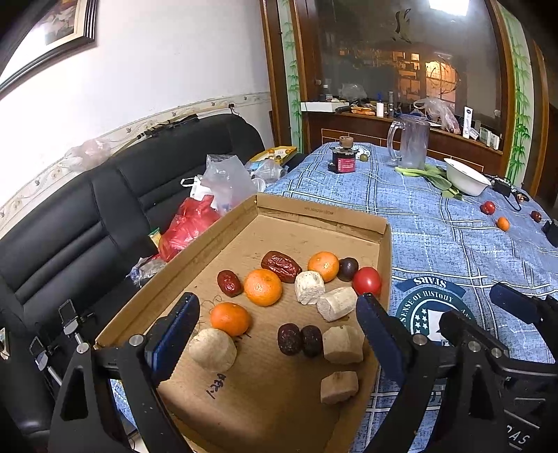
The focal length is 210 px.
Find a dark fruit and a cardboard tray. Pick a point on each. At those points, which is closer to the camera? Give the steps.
Dark fruit: pixel (347, 265), depth ~ 21.5 cm
Cardboard tray: pixel (268, 408), depth ~ 12.0 cm
Depths: 12.0 < 21.5
Closer: cardboard tray
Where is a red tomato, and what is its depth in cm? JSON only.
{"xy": [367, 280], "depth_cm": 19.6}
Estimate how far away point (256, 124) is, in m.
1.50
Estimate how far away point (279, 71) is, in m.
1.17
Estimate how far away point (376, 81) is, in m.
0.93
